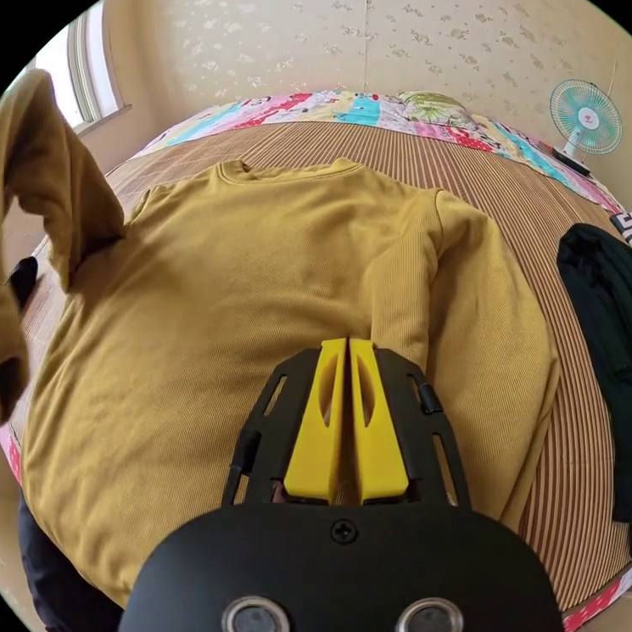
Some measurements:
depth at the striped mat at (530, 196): 0.375 m
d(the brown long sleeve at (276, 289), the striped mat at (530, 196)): 0.614 m
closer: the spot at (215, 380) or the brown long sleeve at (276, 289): the spot at (215, 380)
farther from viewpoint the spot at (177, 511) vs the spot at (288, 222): the spot at (288, 222)
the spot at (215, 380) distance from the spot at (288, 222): 0.204 m
